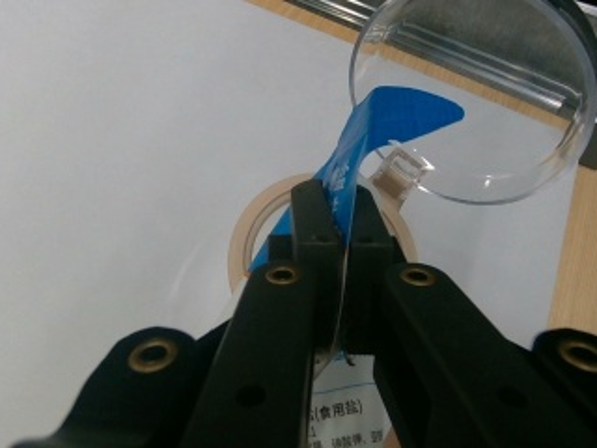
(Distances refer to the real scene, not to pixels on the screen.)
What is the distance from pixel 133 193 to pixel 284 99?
0.13 m

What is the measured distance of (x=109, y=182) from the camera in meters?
0.27

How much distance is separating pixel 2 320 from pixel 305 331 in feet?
0.81

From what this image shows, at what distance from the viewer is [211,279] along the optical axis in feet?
0.83

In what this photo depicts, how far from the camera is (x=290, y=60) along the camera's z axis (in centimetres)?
31.0

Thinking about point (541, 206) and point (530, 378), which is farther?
point (541, 206)

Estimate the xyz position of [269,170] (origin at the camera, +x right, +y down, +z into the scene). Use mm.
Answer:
(-20, -37, 280)

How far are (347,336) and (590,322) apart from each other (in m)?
0.28

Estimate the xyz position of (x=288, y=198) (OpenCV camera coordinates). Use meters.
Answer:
(-0.004, -0.011, 0.175)

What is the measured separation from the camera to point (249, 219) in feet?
0.56

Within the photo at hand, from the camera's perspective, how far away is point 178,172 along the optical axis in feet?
0.90

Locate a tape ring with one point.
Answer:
(265, 224)

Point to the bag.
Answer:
(370, 140)

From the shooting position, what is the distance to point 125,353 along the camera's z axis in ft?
0.20

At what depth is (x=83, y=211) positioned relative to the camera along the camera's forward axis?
25.9 centimetres

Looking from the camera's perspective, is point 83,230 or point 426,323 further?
point 83,230

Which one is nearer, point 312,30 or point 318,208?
point 318,208

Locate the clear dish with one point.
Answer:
(472,103)

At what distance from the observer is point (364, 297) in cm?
8.8

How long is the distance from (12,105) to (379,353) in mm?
308
